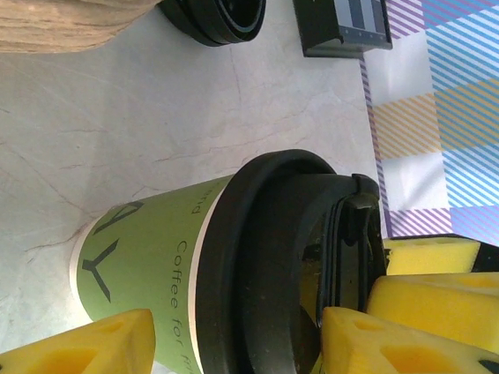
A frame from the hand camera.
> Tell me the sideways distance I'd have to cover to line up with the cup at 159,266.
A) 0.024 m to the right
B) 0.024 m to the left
B
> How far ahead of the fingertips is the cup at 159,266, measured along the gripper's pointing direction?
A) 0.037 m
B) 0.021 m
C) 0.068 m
B
